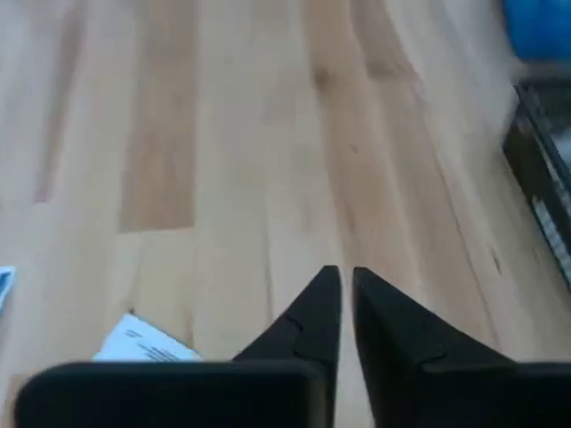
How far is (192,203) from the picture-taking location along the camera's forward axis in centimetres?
24.2

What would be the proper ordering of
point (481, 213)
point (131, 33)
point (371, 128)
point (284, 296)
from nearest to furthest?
point (284, 296) < point (481, 213) < point (371, 128) < point (131, 33)

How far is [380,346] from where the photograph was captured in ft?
0.250

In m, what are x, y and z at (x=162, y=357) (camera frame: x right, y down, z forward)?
(-0.062, 0.073, 0.200)

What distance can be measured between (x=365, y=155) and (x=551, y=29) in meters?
0.180

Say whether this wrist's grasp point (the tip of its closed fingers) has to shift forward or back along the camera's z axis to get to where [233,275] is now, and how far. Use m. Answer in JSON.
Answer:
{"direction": "forward", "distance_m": 0.112}

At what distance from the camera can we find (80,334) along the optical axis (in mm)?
205

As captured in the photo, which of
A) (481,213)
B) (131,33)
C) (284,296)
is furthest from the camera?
(131,33)

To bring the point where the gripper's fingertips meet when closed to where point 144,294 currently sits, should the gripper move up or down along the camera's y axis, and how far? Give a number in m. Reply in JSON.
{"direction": "down", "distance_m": 0.025}

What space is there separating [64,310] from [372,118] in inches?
8.92

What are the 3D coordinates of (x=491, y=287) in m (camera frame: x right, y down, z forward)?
(0.120, 0.043, 0.216)

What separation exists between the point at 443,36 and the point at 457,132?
10.5 centimetres

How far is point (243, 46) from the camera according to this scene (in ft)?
1.015

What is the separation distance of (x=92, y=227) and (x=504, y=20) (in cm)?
36.9

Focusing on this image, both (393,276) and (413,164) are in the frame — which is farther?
(413,164)

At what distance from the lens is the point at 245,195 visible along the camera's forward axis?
24.5cm

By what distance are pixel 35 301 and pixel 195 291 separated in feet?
0.278

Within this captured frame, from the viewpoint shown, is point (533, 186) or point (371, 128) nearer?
point (533, 186)

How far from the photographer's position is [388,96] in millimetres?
286

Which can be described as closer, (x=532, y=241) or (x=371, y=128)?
(x=532, y=241)

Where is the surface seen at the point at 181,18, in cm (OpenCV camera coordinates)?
(-8.6, -16.2, 32.4)

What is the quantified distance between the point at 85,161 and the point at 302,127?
0.145m

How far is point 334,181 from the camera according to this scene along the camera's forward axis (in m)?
0.250

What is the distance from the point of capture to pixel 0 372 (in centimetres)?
19.7

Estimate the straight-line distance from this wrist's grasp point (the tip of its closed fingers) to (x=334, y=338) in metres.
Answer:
0.044

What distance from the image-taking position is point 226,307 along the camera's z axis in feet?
0.696

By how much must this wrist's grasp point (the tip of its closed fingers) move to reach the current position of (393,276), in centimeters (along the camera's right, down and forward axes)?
(4.5, 1.7, 11.2)
